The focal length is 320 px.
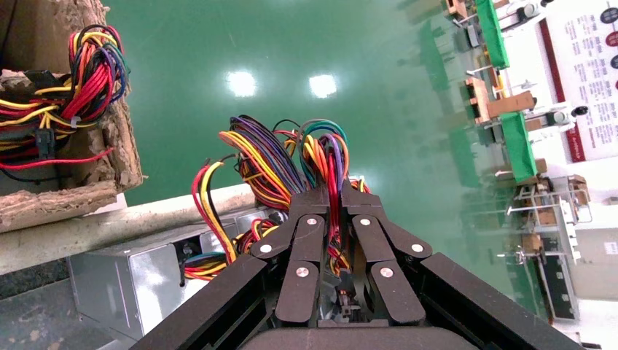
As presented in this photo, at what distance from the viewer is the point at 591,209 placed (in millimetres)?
5083

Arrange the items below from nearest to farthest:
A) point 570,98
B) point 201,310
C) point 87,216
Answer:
point 201,310 < point 87,216 < point 570,98

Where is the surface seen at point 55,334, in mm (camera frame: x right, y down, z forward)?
(-239, 146, 295)

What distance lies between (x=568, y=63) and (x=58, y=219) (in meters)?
6.715

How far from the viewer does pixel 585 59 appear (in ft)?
16.147

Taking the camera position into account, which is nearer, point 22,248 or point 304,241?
point 304,241

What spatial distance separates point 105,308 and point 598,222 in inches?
267.29

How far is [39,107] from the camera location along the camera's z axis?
20.0cm

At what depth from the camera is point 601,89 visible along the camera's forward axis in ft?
15.999

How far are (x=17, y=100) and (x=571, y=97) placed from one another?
668.7 cm

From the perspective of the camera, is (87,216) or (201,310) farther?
(87,216)

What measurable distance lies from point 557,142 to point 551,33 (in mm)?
1771

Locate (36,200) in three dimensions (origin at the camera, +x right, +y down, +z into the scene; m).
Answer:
(-0.165, 0.013, 0.190)

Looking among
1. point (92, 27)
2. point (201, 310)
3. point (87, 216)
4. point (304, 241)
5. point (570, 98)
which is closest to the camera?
point (201, 310)

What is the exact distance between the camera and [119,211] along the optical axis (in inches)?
11.10

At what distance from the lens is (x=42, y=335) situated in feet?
0.946

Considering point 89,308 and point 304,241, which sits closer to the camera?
point 304,241

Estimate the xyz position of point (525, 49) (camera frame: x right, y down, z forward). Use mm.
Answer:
(3614, -2180, 5311)

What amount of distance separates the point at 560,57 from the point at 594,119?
1.123m

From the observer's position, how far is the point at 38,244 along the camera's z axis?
0.230m

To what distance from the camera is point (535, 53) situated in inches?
206.48

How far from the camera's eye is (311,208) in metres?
0.127

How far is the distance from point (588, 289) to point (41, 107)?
23.231 feet
